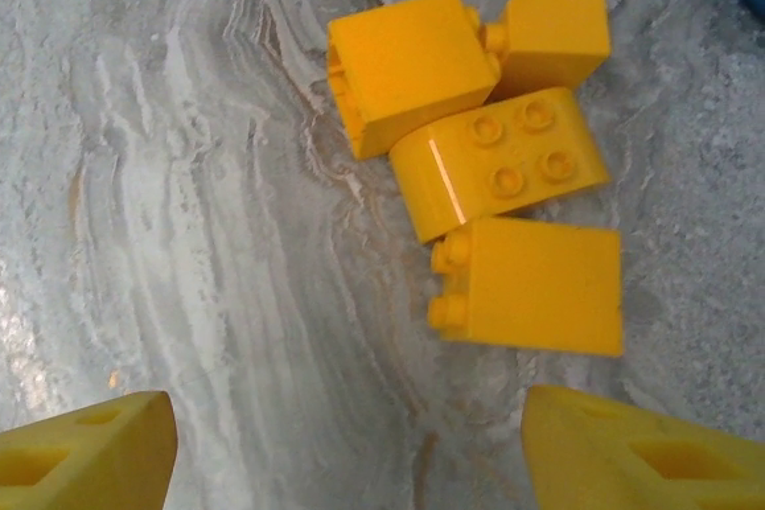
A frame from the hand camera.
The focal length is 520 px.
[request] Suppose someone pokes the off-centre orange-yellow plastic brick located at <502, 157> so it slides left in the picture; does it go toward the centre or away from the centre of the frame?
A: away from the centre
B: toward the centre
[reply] B
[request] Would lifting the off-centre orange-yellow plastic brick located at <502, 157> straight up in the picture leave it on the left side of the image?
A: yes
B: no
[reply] B
